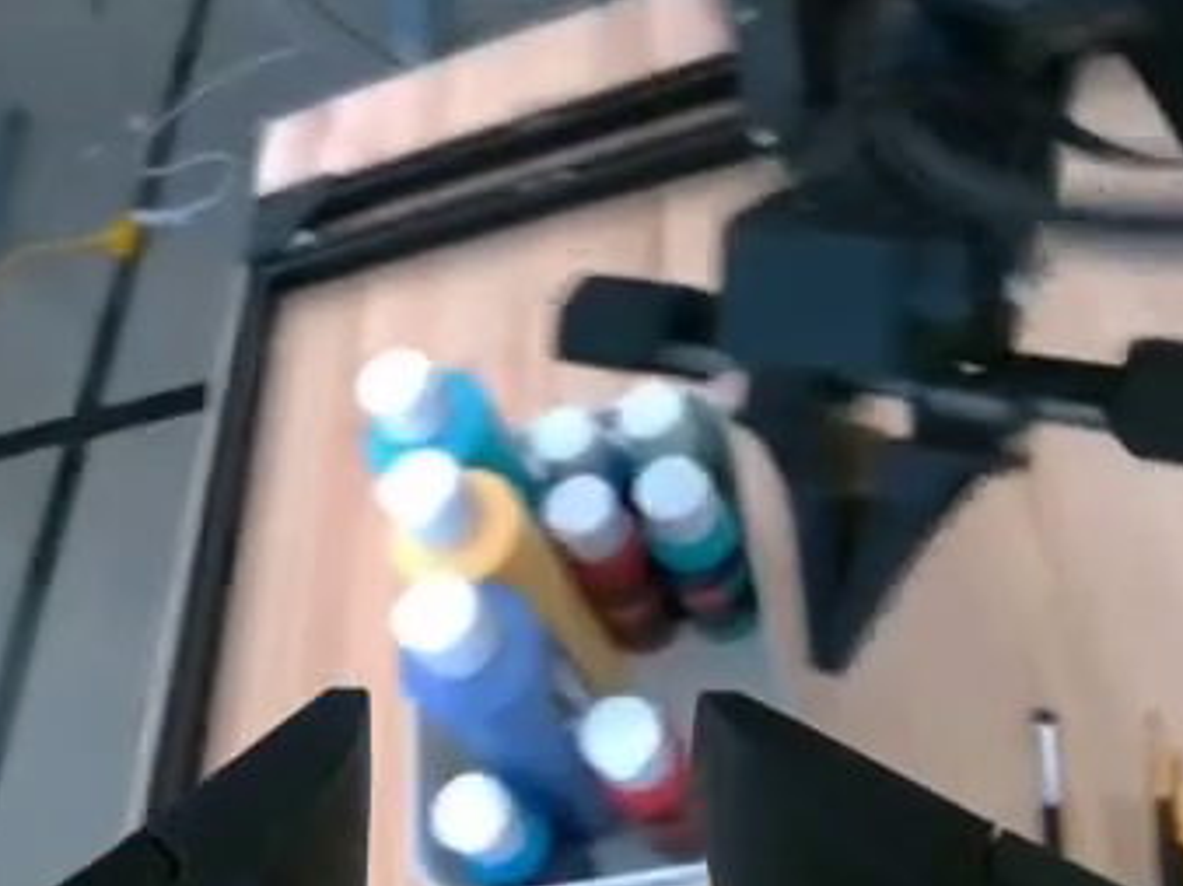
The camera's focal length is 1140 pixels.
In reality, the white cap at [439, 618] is 3.5 centimetres wide.
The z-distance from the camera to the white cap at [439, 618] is 35.0 centimetres.
